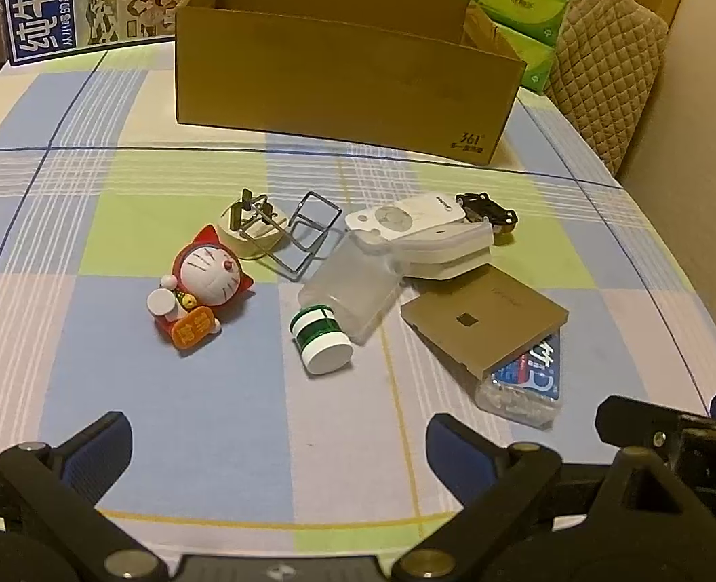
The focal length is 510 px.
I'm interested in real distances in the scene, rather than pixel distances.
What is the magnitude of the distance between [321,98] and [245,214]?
6.31 inches

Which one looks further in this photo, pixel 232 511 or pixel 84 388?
pixel 84 388

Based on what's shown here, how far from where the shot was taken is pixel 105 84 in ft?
1.63

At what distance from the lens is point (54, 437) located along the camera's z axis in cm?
23.8

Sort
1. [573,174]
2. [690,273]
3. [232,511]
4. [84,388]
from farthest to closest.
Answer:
[690,273] → [573,174] → [84,388] → [232,511]

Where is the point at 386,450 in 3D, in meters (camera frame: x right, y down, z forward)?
(0.018, 0.093, 0.286)

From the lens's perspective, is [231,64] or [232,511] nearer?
[232,511]

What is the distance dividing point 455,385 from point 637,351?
0.620 ft

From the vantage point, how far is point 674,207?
95.2cm

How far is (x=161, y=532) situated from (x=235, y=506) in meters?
0.04

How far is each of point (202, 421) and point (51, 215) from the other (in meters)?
0.22

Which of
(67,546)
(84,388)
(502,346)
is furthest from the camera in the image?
(502,346)

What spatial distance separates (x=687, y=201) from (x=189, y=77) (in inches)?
39.51

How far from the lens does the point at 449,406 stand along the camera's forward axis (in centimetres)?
31.6

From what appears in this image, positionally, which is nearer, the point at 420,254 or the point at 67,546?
the point at 67,546

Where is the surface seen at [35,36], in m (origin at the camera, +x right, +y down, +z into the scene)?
(-0.391, -0.327, 0.481)

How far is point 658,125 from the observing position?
96.9 centimetres

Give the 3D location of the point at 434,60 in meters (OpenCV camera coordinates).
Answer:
(0.076, -0.210, 0.428)

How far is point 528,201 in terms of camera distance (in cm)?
50.0

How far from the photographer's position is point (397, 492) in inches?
10.61

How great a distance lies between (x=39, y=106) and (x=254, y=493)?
469 millimetres

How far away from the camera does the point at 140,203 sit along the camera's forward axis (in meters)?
0.38

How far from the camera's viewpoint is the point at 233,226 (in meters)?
0.35
